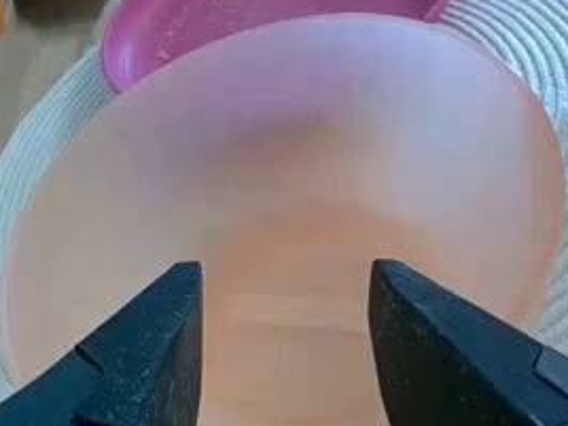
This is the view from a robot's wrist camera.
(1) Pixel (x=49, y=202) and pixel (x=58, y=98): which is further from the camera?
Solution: pixel (x=58, y=98)
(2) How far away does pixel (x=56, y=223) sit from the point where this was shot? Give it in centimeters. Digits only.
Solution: 24.0
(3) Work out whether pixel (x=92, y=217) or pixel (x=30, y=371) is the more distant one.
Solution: pixel (x=92, y=217)
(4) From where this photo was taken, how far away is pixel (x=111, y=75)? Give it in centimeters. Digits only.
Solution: 35.5
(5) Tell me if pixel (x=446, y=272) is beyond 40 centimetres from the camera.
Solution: No
